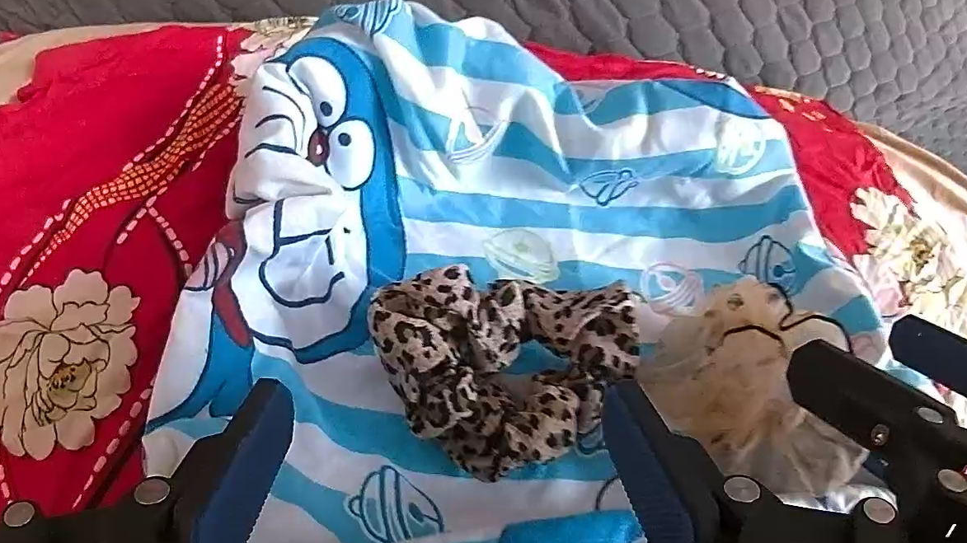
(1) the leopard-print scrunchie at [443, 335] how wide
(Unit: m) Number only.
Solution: 0.086
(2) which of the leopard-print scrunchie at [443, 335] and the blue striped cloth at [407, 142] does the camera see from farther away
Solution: blue striped cloth
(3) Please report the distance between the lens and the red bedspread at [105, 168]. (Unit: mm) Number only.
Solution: 234
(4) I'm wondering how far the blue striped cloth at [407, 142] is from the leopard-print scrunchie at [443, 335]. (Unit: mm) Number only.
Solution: 114
